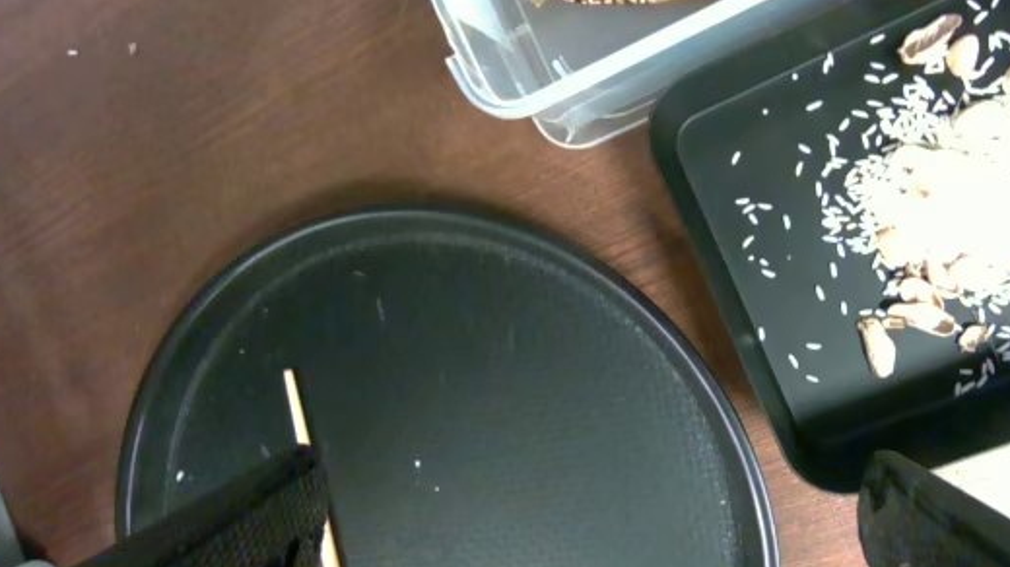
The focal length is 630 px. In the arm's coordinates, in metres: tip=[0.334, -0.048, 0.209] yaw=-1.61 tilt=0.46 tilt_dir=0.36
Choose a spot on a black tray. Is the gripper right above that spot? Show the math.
Black tray: pixel (531, 443)
Where the gripper would land: (675, 322)
Error right in the picture ~ -0.073 m
Error up in the picture ~ -0.065 m
Picture right, in the arm's axes = (cos(yaw), sin(yaw)) = (cos(-1.61), sin(-1.61)) = (-0.039, -0.999)
Picture up, in the arm's axes = (-sin(yaw), cos(yaw)) = (0.999, -0.039)
Move = error right * picture right + error up * picture up = -0.073 * (-0.039, -0.999) + (-0.065) * (0.999, -0.039) = (-0.062, 0.075) m
Goal = tip + move = (0.334, -0.048) + (-0.062, 0.075) = (0.272, 0.027) m
Distance to move = sqrt((-0.062)**2 + 0.075**2) = 0.097 m
Lined up (within 0.02 m)? 0.097 >= 0.02, so no
